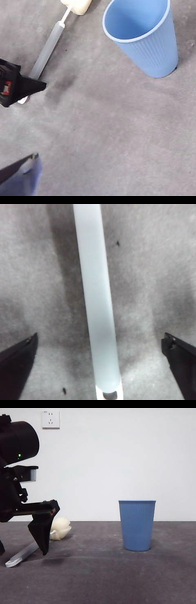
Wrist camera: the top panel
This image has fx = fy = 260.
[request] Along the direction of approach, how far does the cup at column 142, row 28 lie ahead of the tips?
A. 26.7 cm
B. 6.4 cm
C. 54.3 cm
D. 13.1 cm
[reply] A
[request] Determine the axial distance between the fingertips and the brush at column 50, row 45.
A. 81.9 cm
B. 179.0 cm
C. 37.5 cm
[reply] C
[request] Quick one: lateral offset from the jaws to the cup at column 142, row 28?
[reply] 1.5 cm right
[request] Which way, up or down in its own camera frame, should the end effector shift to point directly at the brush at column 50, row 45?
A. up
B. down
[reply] A
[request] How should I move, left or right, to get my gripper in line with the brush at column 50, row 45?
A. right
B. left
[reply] B
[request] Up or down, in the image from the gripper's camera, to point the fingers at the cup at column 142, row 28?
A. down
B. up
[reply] B
